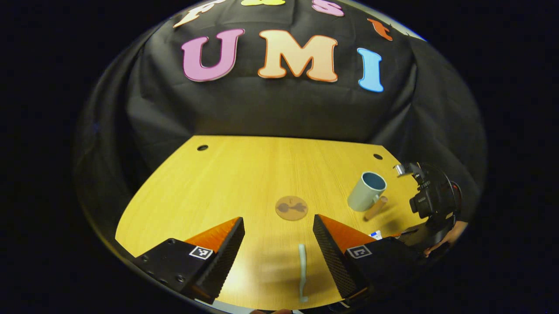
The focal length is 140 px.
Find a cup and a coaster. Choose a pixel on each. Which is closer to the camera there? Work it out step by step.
Cup: pixel (367, 191), depth: about 26.7 cm
Coaster: pixel (291, 208), depth: about 31.9 cm
Compare the depths: 26.7 < 31.9
Answer: cup
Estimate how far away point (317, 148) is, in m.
0.631
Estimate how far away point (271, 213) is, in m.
0.309
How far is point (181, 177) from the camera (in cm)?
38.2
